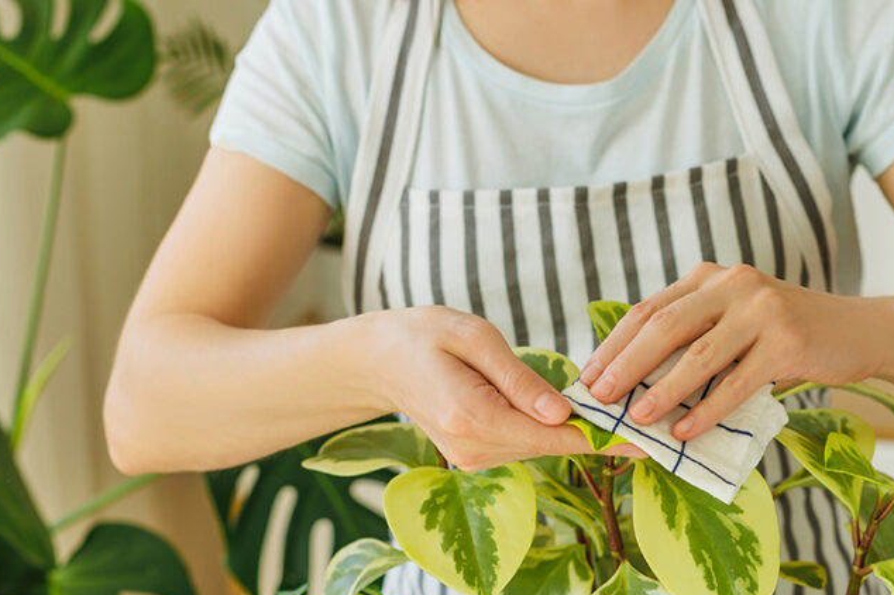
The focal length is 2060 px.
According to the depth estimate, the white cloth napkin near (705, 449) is 42.6 inches from the camera.
